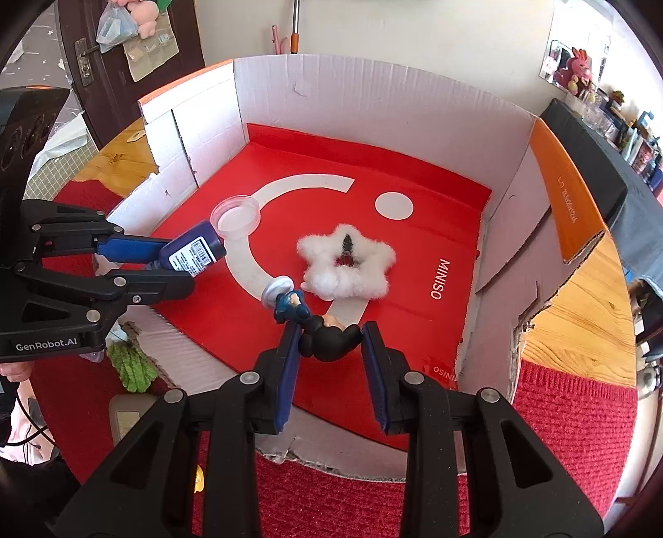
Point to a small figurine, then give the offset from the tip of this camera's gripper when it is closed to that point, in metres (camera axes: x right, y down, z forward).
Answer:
(327, 342), offset (-0.002, -0.003, -0.023)

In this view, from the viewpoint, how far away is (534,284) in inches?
3.59

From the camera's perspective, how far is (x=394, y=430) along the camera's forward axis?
0.064 m

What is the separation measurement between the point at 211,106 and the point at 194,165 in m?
0.061

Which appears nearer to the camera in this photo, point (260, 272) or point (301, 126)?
point (260, 272)

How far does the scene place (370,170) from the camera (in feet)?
0.732

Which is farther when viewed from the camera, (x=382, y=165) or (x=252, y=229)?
(x=382, y=165)

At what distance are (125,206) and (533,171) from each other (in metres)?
0.300

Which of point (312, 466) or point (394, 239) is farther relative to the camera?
point (394, 239)

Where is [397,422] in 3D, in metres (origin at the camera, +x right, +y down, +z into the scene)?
(0.020, 0.047, 0.063)

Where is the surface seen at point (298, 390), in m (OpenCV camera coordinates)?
(-0.016, 0.067, 0.123)

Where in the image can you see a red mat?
[572,418]

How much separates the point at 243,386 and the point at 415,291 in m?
0.123

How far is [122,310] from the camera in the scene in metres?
0.090

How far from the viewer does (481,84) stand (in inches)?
28.60

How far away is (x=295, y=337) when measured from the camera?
4.14 inches

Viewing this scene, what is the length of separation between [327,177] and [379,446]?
0.694 ft

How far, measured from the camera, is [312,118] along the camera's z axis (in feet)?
0.691

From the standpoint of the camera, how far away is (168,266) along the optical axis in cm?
12.8
